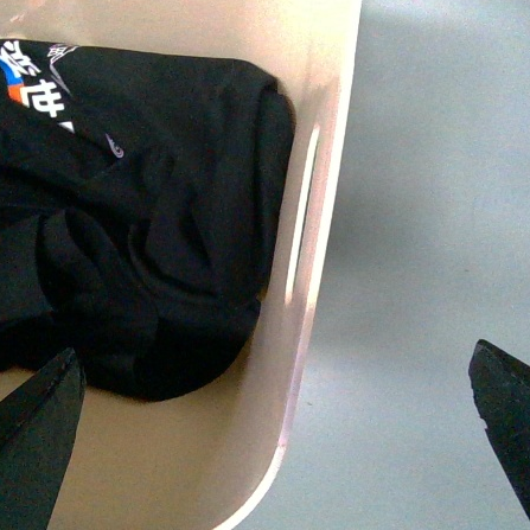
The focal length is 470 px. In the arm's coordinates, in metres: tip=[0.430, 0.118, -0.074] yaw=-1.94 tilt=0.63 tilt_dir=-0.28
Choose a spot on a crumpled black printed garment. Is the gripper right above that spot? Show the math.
Crumpled black printed garment: pixel (85, 234)
Going straight down, the gripper lands at: (258, 321)
Gap right in the picture ≈ -0.120 m
Gap up in the picture ≈ 0.057 m
Picture right, in the arm's axes = (cos(yaw), sin(yaw)) = (cos(-1.94), sin(-1.94)) = (-0.361, -0.933)
Picture up, in the arm's axes = (-sin(yaw), cos(yaw)) = (0.933, -0.361)
Move = gap right × picture right + gap up × picture up = -0.120 × (-0.361, -0.933) + 0.057 × (0.933, -0.361) = (0.097, 0.091) m
Target = tip + move = (0.430, 0.118) + (0.097, 0.091) = (0.527, 0.209) m
Distance to move = √(0.097² + 0.091²) = 0.133 m
Lined up (within 0.02 m)? 0.133 ≥ 0.02, so no
